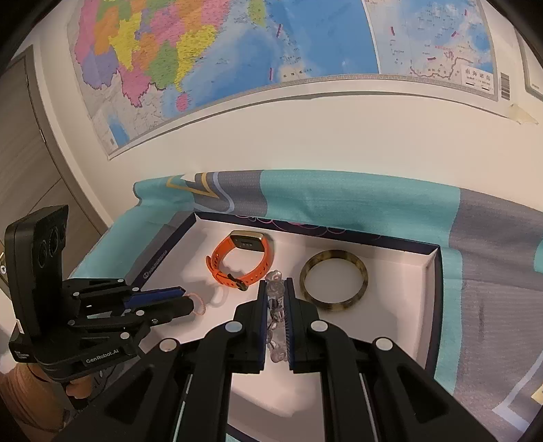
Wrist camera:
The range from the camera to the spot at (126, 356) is 0.09 m.
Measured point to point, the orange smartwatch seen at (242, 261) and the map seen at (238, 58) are 0.24 m apart.
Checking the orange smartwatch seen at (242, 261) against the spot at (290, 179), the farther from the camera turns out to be the spot at (290, 179).
